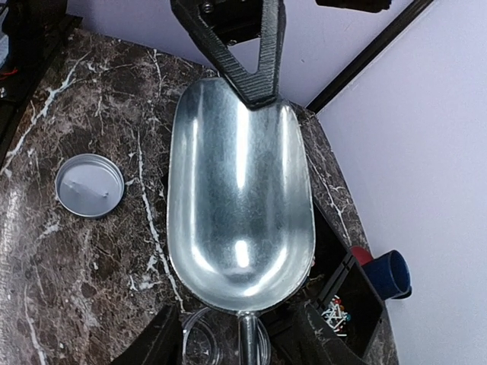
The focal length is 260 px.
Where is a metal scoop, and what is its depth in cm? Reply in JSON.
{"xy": [240, 223], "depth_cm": 10.5}
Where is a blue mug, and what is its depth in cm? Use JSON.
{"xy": [388, 271], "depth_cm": 38.3}
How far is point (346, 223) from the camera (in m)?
0.55
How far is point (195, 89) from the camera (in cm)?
12.1
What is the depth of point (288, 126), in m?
0.12
